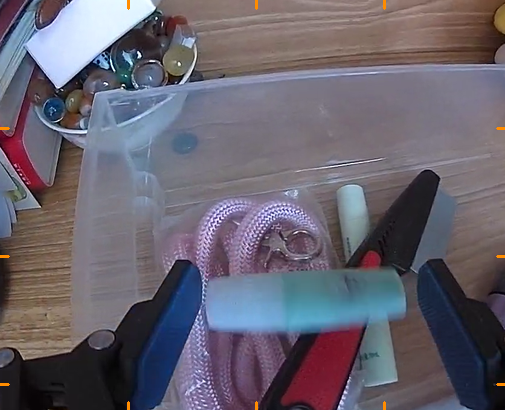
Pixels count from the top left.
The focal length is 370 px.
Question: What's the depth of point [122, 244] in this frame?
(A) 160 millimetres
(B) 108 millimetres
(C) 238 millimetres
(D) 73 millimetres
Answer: A

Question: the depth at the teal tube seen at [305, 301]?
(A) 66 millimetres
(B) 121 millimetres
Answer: B

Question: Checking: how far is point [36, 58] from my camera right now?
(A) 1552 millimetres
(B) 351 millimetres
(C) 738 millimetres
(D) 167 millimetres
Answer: D

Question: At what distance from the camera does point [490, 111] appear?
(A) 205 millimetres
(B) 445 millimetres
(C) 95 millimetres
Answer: A

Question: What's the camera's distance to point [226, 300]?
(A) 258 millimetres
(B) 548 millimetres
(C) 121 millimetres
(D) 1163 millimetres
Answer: C

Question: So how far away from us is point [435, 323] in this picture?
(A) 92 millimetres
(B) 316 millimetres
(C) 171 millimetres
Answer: A

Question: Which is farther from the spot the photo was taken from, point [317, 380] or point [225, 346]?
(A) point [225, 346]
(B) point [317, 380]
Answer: A

